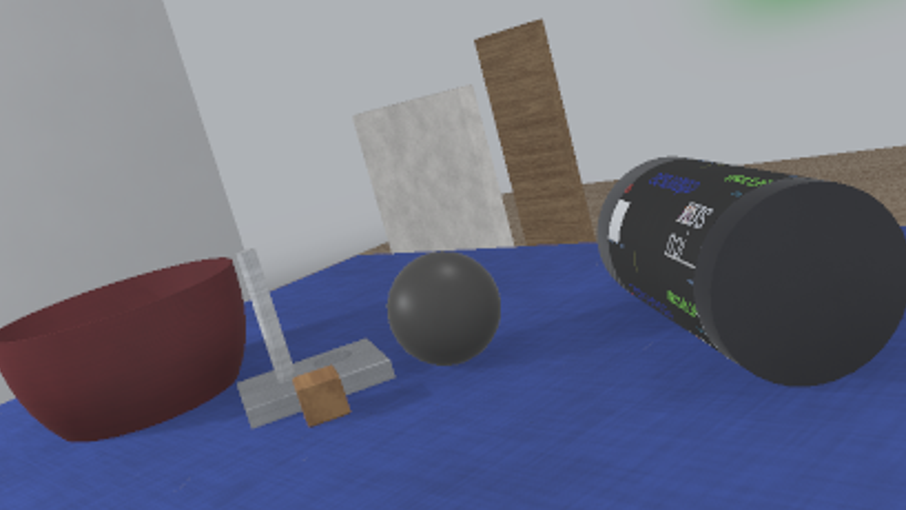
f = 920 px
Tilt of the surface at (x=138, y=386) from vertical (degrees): 17
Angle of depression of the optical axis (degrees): 11
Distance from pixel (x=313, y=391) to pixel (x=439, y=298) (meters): 0.070
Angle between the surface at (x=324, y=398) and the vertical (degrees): 0
